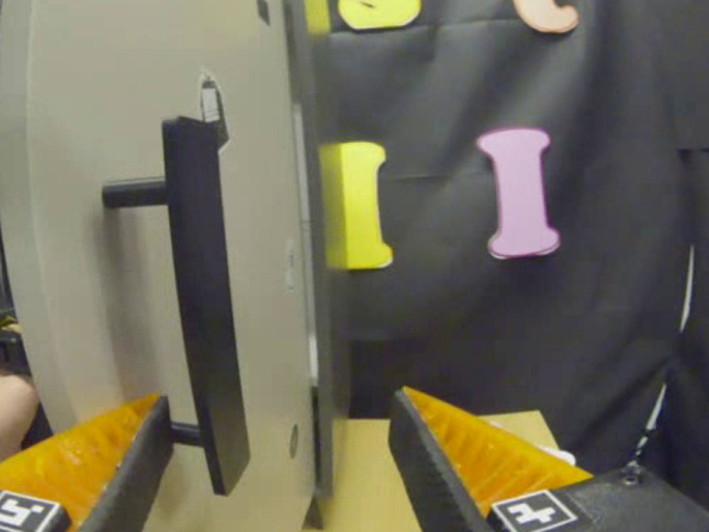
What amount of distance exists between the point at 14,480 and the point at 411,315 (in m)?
0.95

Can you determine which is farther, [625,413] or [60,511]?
[625,413]

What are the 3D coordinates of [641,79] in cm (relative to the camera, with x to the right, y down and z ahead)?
(72.6, -47.4, 83.4)

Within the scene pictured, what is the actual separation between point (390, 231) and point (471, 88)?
0.41m

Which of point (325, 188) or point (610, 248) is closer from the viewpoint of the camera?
point (325, 188)

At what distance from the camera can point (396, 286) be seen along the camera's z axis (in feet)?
3.25

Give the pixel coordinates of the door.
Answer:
(102, 177)

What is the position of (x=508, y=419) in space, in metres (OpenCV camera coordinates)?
(0.327, 0.358, 0.842)

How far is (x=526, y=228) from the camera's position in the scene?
3.120 ft

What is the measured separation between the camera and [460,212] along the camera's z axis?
96.4 centimetres

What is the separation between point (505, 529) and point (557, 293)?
987 mm

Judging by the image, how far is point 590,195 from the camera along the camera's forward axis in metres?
0.91

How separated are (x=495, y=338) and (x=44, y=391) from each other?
39.18 inches

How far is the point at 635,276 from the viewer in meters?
0.92

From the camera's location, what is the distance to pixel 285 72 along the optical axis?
41.1 cm

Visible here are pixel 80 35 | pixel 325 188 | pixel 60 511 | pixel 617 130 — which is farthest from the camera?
pixel 617 130

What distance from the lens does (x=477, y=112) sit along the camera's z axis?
0.93 m

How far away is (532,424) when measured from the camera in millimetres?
807
